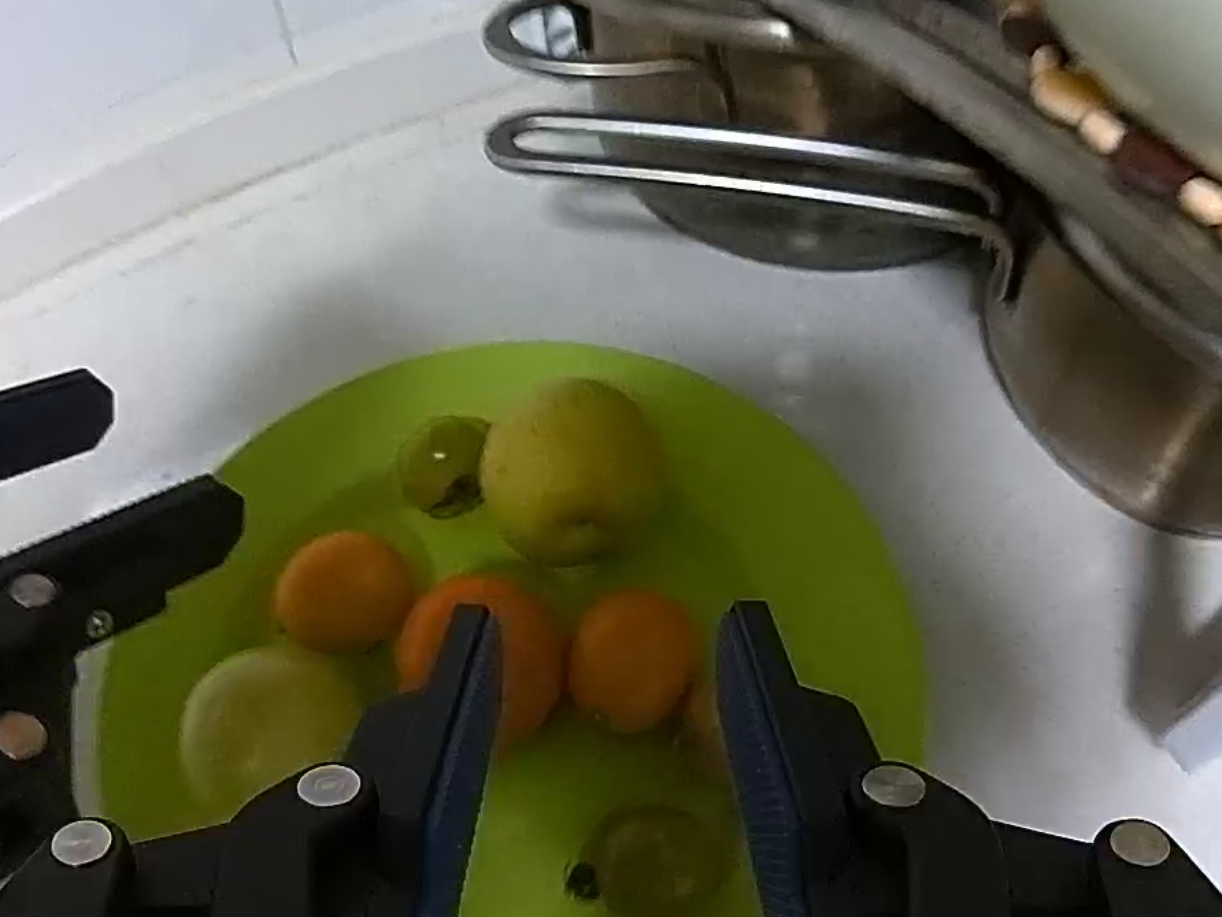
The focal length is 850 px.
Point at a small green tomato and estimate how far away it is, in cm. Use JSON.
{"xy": [440, 458], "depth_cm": 23.4}
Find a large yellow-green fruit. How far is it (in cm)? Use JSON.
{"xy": [573, 469], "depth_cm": 20.7}
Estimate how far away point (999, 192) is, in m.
0.241
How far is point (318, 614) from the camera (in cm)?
20.3
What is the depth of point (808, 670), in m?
0.201
